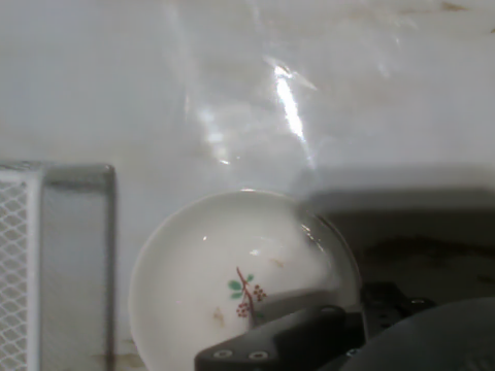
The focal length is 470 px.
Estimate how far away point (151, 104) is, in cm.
21.8
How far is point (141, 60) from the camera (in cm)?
21.7
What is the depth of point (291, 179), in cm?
22.0
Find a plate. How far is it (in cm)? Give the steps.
Location: (244, 259)
Edges: (129, 309), (337, 233)
Apparent size = √((337 − 129)² + (309 − 233)²) = 221 px
Real size ≈ 9.7 cm
Depth = focal length × real size / apparent size = 470 × 9.7 / 221 = 20.6 cm
